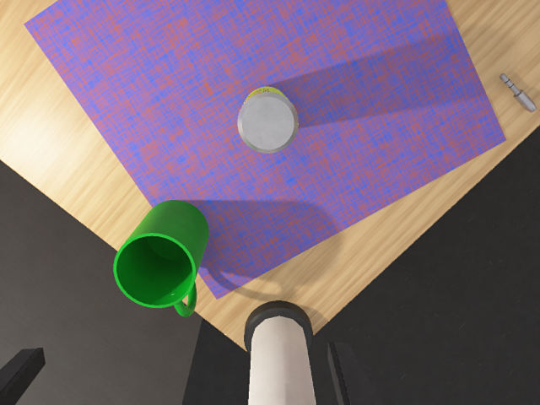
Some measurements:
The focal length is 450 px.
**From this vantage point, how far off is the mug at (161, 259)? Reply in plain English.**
The mug at (161, 259) appears at a camera distance of 55.3 centimetres.

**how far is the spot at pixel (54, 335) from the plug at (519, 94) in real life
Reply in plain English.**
In the real scene, the plug at (519, 94) and the spot at pixel (54, 335) are separated by 75.5 centimetres, point to point.

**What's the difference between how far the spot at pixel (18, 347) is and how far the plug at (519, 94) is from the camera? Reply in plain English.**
With the plug at (519, 94) set to zero depth, the spot at pixel (18, 347) sits at 16.6 centimetres.

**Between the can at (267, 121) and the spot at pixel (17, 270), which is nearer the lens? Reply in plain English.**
Looking at the spot at pixel (17, 270) and the can at (267, 121), what sits nearer the lens is the can at (267, 121).

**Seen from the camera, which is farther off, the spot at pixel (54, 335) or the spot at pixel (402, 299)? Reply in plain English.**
Of the spot at pixel (54, 335) and the spot at pixel (402, 299), the more distant from the viewpoint is the spot at pixel (402, 299).

